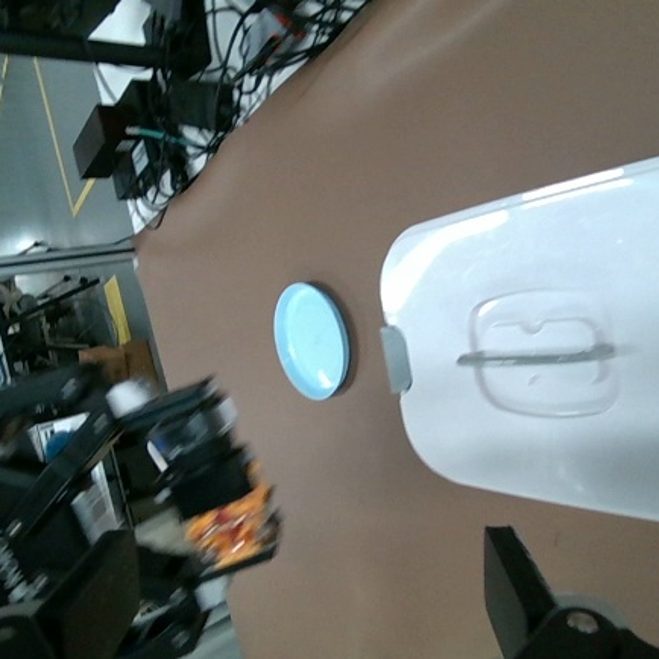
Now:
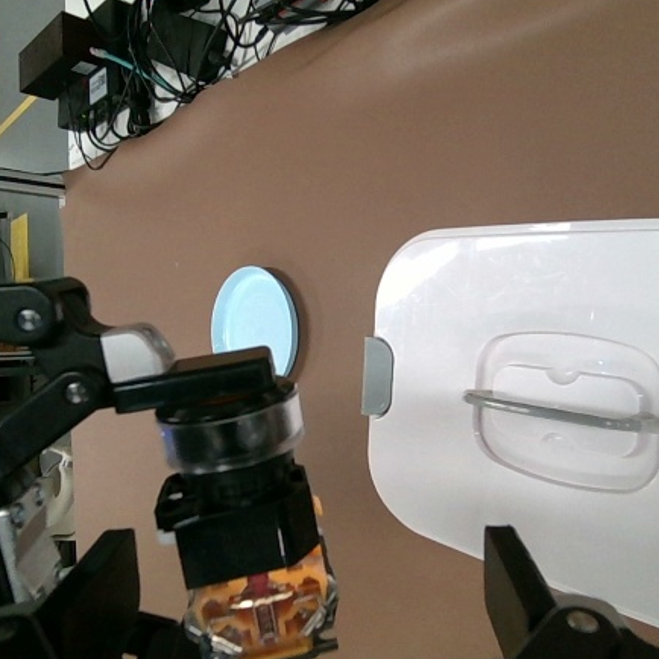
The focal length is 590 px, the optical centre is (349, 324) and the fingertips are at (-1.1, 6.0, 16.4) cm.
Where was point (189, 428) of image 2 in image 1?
[169, 432]
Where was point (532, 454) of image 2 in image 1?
[525, 397]
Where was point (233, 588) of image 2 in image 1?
[208, 517]
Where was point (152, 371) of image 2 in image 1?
[139, 404]
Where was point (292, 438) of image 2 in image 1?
[229, 424]
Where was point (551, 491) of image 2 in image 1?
[546, 424]
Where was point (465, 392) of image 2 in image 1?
[461, 357]
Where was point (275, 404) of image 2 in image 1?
[214, 406]
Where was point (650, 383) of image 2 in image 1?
[597, 317]
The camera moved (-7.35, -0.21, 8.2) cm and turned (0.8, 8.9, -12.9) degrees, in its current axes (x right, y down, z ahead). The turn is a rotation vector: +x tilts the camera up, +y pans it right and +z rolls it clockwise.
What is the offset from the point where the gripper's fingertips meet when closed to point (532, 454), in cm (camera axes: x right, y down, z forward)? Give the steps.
Same point in image 1: (525, 397)
Lens distortion: small
With the camera's turn undone = (525, 397) rotated by (-0.8, -8.9, 12.9) degrees = (409, 429)
Parallax in x = 409 − 532 = -123 px
Pixels from centre = 409 − 349 = 60 px
Depth = (focal length × move right − pixels from centre × move ahead) / parallax = (590 × (-7.35) − 60 × 8.2) / (-123) = (-4336.5 − 492) / (-123) = -4828.5 / (-123) = 39.3 cm
Right of the camera = (x − centre x) × depth / focal length = (532 − 349) × 39.3 / 590 = 12.2 cm
Down from the camera = (y − centre y) × depth / focal length = (454 − 324) × 39.3 / 590 = 8.7 cm
Offset = (right, down, depth) − fingertips = (12.2, 8.7, 39.3) − (-1.1, 6.0, 16.4) = (13.3, 2.7, 22.9) cm
If I closed now, would that point be between the fingertips? no
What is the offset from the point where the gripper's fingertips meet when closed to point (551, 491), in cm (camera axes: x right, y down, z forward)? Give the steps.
Same point in image 1: (546, 424)
Lens distortion: small
With the camera's turn undone = (546, 424) rotated by (-0.8, -8.9, 12.9) degrees = (423, 459)
Parallax in x = 423 − 551 = -128 px
Pixels from centre = 423 − 349 = 74 px
Depth = (focal length × move right − pixels from centre × move ahead) / parallax = (590 × (-7.35) − 74 × 8.2) / (-128) = (-4336.5 − 606.8) / (-128) = -4943.3 / (-128) = 38.6 cm
Right of the camera ≈ 13.4 cm
Down from the camera ≈ 11.0 cm
Offset = (right, down, depth) − fingertips = (13.4, 11.0, 38.6) − (-1.1, 6.0, 16.4) = (14.5, 5.0, 22.2) cm
If I closed now, would that point be between the fingertips? no
